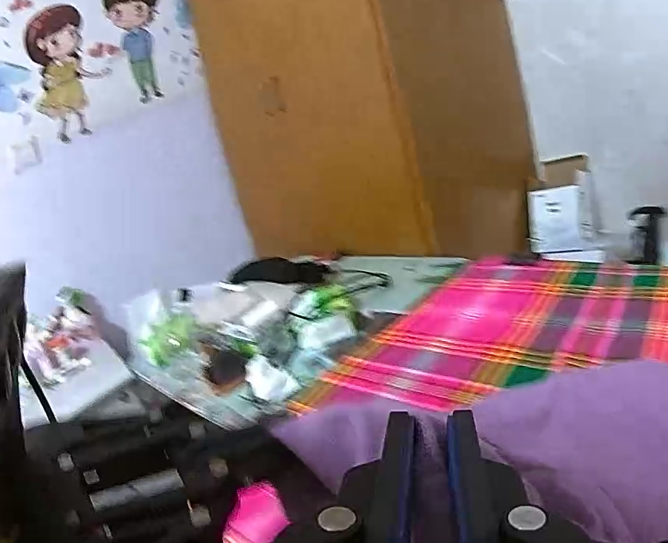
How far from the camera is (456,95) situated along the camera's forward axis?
3.559ft

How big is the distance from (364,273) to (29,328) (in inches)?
38.09

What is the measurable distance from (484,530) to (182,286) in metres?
1.60

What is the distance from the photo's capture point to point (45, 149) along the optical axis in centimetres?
124.8

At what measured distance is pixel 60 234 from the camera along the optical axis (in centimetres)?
130.6

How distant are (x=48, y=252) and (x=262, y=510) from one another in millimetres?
1294

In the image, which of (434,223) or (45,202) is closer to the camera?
(434,223)

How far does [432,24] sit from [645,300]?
0.87 metres

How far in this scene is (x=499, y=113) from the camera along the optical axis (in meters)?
1.21

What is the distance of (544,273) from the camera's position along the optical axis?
21.47 inches

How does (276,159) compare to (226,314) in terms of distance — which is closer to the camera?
(226,314)

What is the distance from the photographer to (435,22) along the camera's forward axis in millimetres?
1012

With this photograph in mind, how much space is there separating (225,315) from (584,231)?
3.195 feet

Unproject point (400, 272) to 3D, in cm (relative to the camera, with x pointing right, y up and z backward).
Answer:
(14.5, -0.2, -103.8)

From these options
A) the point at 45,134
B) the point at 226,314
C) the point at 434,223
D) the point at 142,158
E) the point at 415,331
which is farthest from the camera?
the point at 142,158

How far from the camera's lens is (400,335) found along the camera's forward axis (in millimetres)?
510

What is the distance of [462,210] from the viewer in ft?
3.74

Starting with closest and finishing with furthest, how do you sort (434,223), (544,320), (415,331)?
(544,320), (415,331), (434,223)

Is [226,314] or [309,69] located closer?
[226,314]

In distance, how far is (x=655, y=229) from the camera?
1.10 metres

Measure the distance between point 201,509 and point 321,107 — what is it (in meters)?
1.11

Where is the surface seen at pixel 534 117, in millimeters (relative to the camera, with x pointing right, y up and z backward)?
(589, 480, -1309)

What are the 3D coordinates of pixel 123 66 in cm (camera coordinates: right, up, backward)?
(-72.1, 66.8, -136.8)
